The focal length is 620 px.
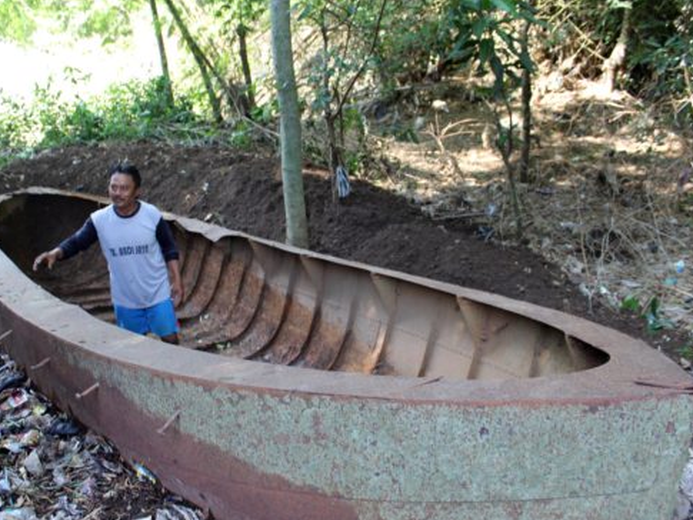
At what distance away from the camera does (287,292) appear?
4.68m

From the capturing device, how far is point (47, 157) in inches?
334

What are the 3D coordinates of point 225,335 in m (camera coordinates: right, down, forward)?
(-0.96, 0.59, 4.91)

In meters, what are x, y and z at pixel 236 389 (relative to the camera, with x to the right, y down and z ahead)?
(-0.41, 0.48, 2.29)

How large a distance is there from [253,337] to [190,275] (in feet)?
3.67

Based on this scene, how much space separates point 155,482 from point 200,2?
7.60 meters

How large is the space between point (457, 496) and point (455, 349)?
4.90ft

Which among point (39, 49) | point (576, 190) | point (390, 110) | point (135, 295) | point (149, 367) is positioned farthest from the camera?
point (39, 49)

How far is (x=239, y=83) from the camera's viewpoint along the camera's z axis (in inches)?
358

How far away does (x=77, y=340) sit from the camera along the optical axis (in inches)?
111

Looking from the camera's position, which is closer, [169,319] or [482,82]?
[169,319]

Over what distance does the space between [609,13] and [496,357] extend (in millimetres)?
6040

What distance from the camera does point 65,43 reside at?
1467 centimetres

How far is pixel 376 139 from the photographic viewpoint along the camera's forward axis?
24.8 feet

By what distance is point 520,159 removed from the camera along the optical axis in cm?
741

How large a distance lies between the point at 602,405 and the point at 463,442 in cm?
45

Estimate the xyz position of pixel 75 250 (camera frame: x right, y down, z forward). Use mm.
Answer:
(-1672, -57, 3799)

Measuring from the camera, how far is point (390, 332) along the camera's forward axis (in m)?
3.96

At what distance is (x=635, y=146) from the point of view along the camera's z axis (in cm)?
767

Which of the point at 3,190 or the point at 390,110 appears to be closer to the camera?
the point at 3,190

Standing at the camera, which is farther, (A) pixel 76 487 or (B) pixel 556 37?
(B) pixel 556 37

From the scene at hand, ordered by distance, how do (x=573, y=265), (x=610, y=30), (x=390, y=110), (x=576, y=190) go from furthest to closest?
(x=390, y=110) → (x=610, y=30) → (x=576, y=190) → (x=573, y=265)

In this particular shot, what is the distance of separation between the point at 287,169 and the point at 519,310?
2748 mm
